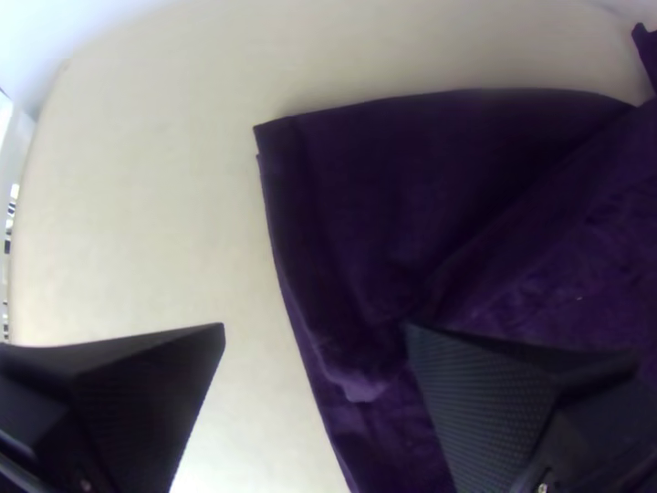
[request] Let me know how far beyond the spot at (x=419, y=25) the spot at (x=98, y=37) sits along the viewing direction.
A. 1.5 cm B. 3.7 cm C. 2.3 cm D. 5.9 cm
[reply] B.
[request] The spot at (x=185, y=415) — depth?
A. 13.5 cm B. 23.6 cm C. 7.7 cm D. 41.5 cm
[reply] C.
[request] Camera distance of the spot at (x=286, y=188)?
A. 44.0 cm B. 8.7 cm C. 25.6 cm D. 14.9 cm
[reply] D.
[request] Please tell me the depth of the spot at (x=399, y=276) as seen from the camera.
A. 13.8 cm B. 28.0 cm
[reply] A.
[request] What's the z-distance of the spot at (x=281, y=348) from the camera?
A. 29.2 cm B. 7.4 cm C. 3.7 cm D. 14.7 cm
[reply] D.
